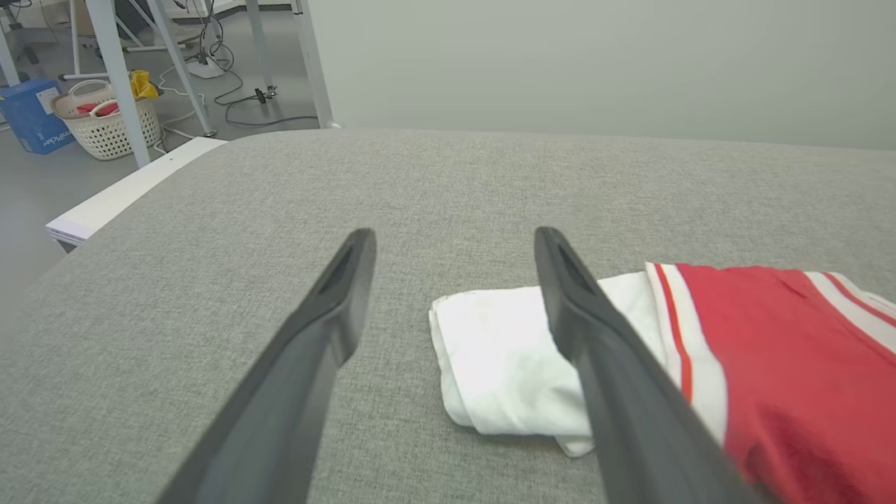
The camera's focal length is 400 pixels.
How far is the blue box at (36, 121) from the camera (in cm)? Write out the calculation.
Actual size ≈ 21.6 cm
Endpoints: (23, 83), (48, 152)
Size in the image = √((48 − 23)² + (152 − 83)²) = 73 px
Depth = focal length × actual size / size in the image = 400 × 21.6 / 73 = 118.4 cm
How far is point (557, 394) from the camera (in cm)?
15.5
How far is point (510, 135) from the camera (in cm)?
39.4
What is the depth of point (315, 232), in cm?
27.4
